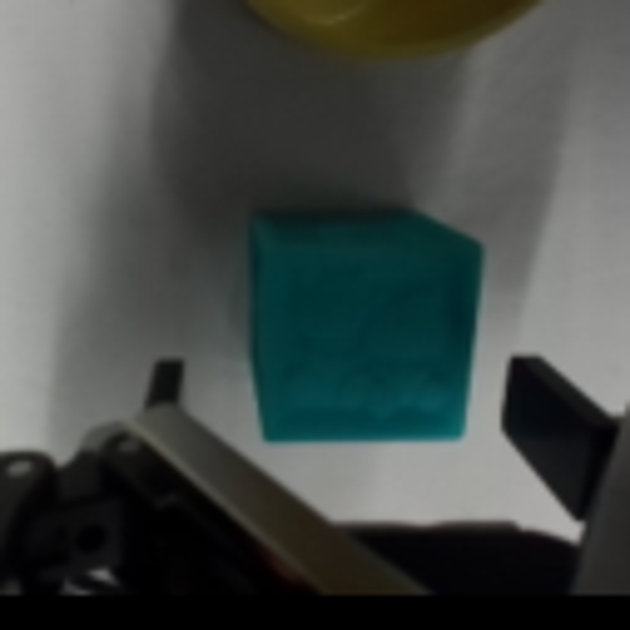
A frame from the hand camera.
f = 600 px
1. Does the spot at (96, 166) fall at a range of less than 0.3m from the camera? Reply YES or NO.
YES
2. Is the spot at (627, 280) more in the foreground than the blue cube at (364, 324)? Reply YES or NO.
NO
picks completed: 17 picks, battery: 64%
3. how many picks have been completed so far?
17 picks have been completed so far.
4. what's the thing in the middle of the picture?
a teal cube
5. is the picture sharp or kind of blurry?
kind of blurry
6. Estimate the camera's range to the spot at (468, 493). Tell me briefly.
It's about 0.247m away.
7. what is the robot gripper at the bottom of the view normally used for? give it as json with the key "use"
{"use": "grasping and holding objects"}
